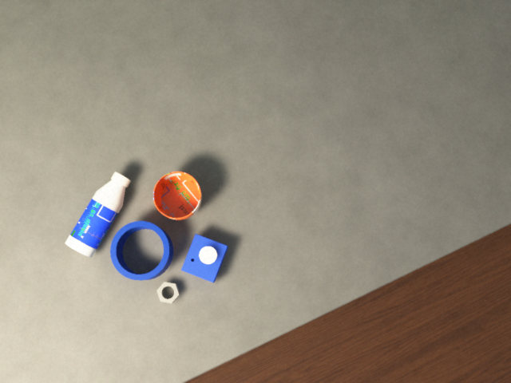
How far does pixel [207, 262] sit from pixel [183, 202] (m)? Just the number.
0.12
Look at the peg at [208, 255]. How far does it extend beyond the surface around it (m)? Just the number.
0.01
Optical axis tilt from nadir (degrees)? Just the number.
8
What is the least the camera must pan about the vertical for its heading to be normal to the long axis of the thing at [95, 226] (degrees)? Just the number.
61
